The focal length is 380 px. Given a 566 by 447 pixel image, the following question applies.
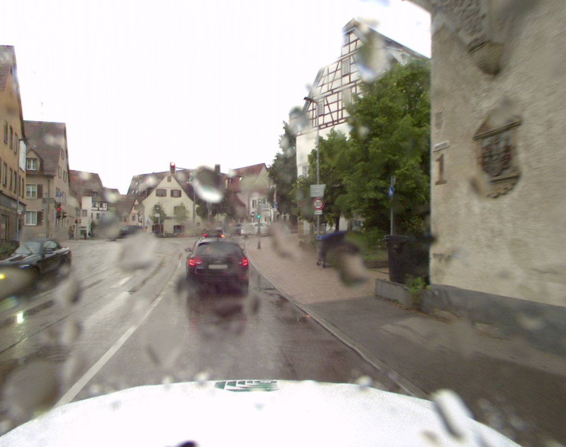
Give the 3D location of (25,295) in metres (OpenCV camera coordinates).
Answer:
(-7.16, 1.98, 9.87)

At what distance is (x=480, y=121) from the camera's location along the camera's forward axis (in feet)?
19.9

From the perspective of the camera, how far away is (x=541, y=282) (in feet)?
16.7

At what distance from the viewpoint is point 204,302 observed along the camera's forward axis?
870 cm

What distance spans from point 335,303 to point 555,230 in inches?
173

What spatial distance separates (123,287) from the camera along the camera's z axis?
35.2ft

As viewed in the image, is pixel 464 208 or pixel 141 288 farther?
pixel 141 288

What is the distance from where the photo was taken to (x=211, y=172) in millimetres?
27993

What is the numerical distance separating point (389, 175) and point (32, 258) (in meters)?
13.7

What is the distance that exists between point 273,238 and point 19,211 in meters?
20.8

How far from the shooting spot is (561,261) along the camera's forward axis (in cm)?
487

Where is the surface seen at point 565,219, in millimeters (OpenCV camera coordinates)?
(3179, -32, 4822)

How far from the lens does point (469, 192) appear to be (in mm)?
6273

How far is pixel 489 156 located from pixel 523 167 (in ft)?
1.92

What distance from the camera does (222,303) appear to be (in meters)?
9.58

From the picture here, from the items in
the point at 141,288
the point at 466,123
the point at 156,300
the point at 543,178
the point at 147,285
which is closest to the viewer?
the point at 543,178

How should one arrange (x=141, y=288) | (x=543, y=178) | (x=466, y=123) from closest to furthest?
(x=543, y=178), (x=466, y=123), (x=141, y=288)

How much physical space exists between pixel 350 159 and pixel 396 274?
977 centimetres

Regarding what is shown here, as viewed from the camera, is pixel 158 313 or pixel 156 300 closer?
pixel 158 313

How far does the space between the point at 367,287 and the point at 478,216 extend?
4736 mm

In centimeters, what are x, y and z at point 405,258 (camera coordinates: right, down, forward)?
(263, 78, 884)

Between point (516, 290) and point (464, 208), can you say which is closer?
point (516, 290)

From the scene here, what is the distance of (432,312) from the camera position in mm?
6996
